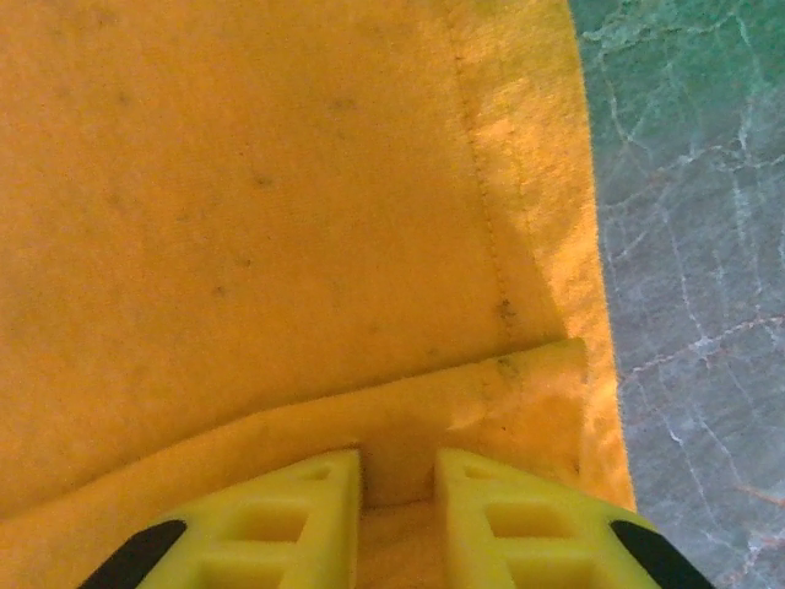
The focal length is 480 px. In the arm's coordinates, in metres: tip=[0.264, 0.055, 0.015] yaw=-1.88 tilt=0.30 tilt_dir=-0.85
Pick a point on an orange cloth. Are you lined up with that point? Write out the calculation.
Orange cloth: at (274, 203)
Spot straight below the gripper: (399, 470)
Offset right in the picture ≈ -0.021 m
Offset up in the picture ≈ 0.052 m
Picture right, in the arm's axes = (cos(yaw), sin(yaw)) = (cos(-1.88), sin(-1.88)) = (-0.304, -0.953)
Picture up, in the arm's axes = (-sin(yaw), cos(yaw)) = (0.953, -0.304)
Move = offset right · picture right + offset up · picture up = -0.021 · (-0.304, -0.953) + 0.052 · (0.953, -0.304) = (0.056, 0.004) m
New position = tip + move = (0.264, 0.055) + (0.056, 0.004) = (0.320, 0.059) m
Length of the move = √(0.056² + 0.004²) = 0.056 m
Lined up (within 0.02 m)? 0.056 ≥ 0.02, so no
